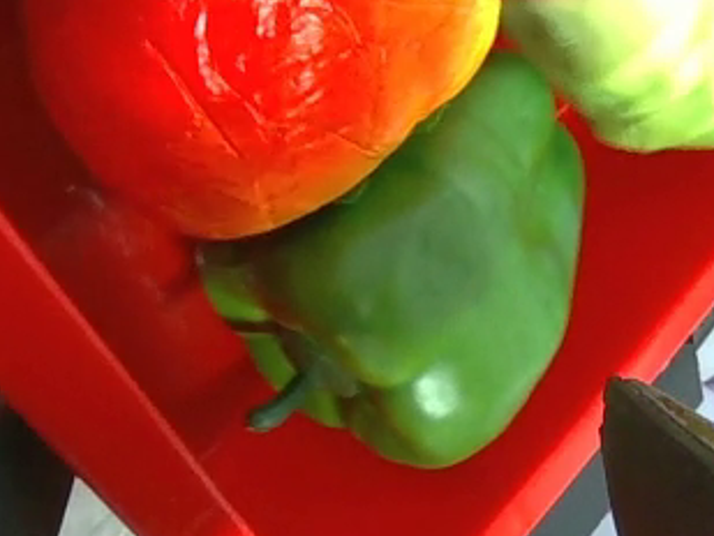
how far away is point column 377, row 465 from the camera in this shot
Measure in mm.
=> Roughly 208 millimeters
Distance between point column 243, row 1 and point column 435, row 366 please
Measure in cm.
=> Roughly 8.0 centimeters
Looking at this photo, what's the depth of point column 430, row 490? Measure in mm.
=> Roughly 201 millimeters
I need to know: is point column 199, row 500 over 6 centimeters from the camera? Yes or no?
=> Yes
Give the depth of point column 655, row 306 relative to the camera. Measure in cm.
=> Roughly 21.8 centimeters
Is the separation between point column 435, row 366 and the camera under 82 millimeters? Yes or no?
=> No
